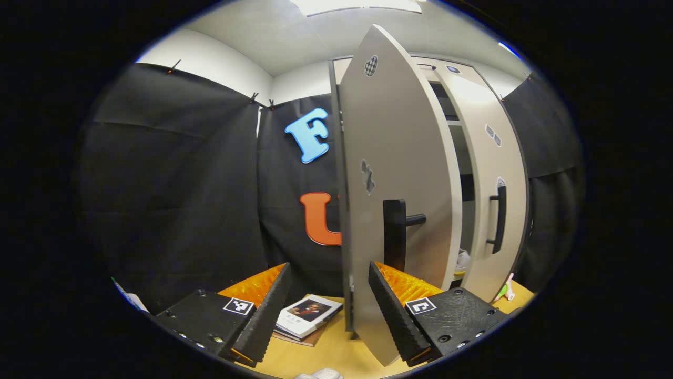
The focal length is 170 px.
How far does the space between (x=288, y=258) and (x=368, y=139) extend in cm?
81.0

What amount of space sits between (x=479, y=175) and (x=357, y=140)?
22.2 cm

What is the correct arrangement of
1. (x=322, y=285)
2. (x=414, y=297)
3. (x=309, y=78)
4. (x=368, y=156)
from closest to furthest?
(x=414, y=297), (x=368, y=156), (x=322, y=285), (x=309, y=78)

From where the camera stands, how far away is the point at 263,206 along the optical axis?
85.4 cm

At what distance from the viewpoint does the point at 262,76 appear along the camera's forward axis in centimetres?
139.9

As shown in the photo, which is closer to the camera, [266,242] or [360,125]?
[360,125]

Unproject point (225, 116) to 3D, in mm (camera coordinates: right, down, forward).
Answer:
(-577, -444, 658)

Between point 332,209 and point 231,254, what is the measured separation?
0.552 meters

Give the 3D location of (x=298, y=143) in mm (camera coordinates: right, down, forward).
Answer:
(-208, -301, 892)

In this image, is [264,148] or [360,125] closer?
[360,125]

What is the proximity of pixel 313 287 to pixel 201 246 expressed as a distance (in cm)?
62.3

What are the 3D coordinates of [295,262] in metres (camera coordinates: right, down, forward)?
(-0.214, 0.431, 0.802)

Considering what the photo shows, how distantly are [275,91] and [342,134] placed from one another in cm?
182.2

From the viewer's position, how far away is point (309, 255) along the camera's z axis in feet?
2.612

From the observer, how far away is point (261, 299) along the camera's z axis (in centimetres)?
7.5

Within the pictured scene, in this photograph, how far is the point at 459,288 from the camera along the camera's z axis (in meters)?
0.064

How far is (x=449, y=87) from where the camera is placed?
8.23 inches

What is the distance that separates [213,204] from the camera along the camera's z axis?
1.971 feet

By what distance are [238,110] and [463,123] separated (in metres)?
1.011

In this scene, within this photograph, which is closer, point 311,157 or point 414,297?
point 414,297

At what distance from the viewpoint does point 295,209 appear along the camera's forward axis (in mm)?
838

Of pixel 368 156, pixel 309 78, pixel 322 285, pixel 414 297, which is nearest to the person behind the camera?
pixel 414 297

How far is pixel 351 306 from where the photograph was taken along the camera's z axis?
0.337 m
